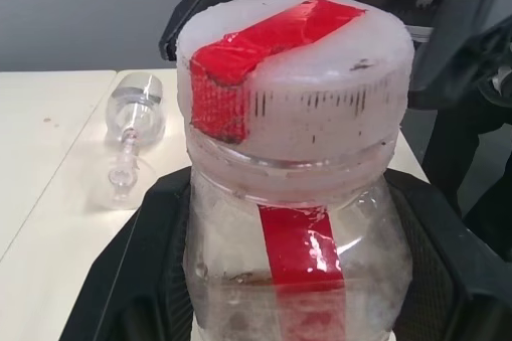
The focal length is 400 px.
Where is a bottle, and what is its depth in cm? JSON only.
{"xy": [294, 80], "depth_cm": 5.6}
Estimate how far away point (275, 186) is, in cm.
6.5
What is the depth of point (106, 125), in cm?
48.5
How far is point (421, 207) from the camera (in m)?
0.073
